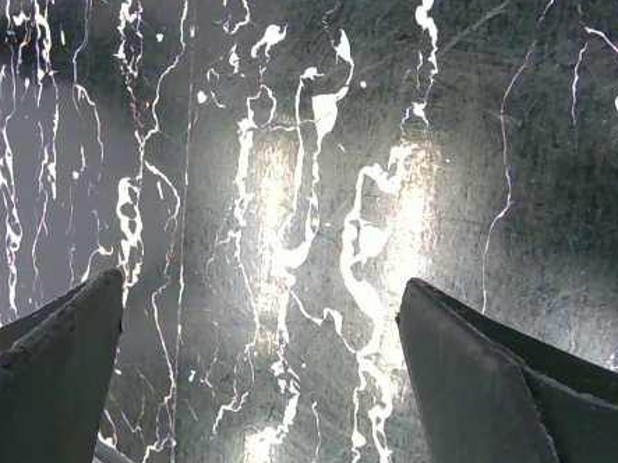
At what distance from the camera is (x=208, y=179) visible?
300mm

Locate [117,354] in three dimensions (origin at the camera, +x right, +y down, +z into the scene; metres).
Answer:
(-0.133, 0.086, 0.372)

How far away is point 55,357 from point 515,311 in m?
0.173

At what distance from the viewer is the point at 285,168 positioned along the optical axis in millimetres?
269

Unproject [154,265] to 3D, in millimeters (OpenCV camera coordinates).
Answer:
(-97, 21, 337)

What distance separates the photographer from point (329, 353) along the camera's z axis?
27.0cm

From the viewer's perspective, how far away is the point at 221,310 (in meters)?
0.308

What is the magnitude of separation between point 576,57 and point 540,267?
0.246 ft

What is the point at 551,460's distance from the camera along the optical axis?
0.244 ft

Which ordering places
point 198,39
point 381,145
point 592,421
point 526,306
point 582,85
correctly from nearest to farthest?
1. point 592,421
2. point 582,85
3. point 526,306
4. point 381,145
5. point 198,39

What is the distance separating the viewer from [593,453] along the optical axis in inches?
2.57

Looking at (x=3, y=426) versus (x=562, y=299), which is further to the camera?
(x=562, y=299)

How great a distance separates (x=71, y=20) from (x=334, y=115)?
218 mm

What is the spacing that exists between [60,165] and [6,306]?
16.3cm

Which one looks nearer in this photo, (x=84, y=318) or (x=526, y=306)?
(x=84, y=318)

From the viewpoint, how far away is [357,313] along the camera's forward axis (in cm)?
25.7

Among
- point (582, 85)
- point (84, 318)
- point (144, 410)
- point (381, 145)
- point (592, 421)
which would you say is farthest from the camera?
point (144, 410)

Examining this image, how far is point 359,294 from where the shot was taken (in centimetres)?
25.5

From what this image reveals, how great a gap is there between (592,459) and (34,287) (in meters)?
0.444

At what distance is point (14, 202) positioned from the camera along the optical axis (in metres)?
0.428

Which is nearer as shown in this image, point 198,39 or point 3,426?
point 3,426

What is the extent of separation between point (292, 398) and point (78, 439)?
18.4 centimetres

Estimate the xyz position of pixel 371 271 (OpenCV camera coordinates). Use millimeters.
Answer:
(28, 18, 250)
